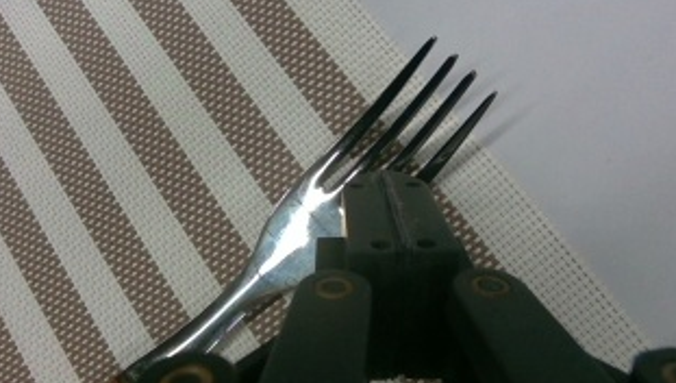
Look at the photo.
Question: Compute the norm of the vector from the striped placemat seen at (101, 136) to the silver fork seen at (307, 209). (Unit: millimetres) Reply in plain English.
Answer: roughly 62 mm

Question: i need the depth for the striped placemat seen at (101, 136)
(Unit: millimetres) Reply in plain English.
Answer: 129 mm.

Question: If I'm looking through this camera, how far away is the surface at (298, 16)? (Unit: millimetres) Reply in plain English.
Answer: 122 mm or so.

Question: Estimate the distance that separates the surface at (294, 18) and the surface at (620, 103). (Unit: millimetres) Reply in plain English.
Answer: Approximately 82 mm.

